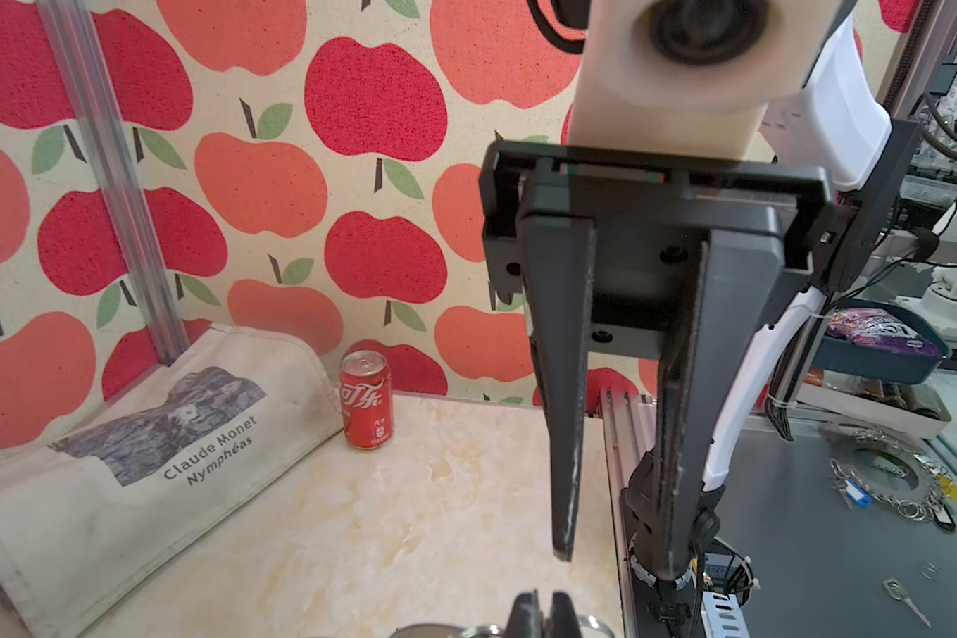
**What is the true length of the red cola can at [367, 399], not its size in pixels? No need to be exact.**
13 centimeters

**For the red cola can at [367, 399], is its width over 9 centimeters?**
Nope

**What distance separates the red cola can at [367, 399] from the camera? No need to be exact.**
60 centimeters

